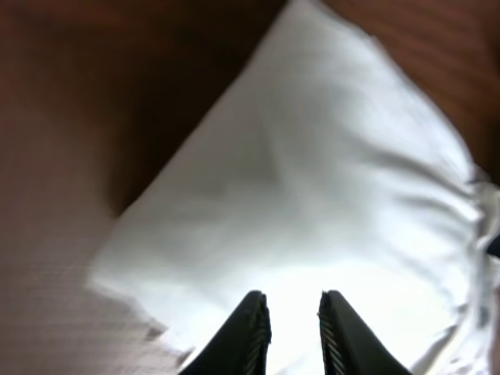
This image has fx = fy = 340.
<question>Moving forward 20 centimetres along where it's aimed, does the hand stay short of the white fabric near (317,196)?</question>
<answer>no</answer>
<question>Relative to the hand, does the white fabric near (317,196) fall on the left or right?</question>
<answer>right</answer>
